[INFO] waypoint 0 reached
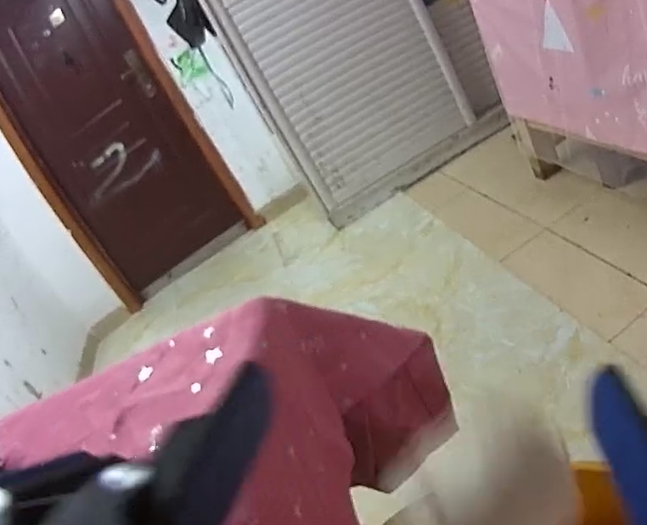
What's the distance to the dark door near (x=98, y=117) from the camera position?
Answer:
I'd estimate 242 cm.
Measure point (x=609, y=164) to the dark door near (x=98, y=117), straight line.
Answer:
approx 230 cm
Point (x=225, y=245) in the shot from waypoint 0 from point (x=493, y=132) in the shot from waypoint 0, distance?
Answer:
The distance is about 149 cm.
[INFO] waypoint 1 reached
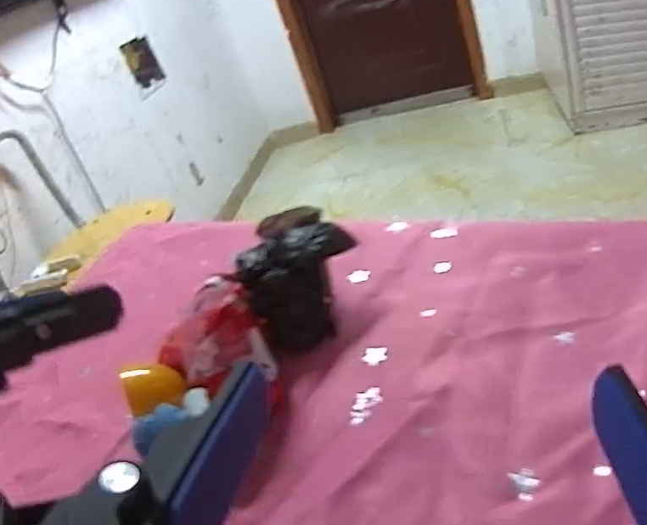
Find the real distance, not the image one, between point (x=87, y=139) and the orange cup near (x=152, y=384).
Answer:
I'd say 144 cm.
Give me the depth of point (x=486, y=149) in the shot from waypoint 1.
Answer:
198 cm or so.
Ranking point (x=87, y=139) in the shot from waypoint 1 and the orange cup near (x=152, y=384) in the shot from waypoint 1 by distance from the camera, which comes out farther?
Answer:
It's point (x=87, y=139) in the shot from waypoint 1.
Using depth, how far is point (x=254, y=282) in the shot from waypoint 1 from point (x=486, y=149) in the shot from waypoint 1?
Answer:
My estimate is 189 cm.
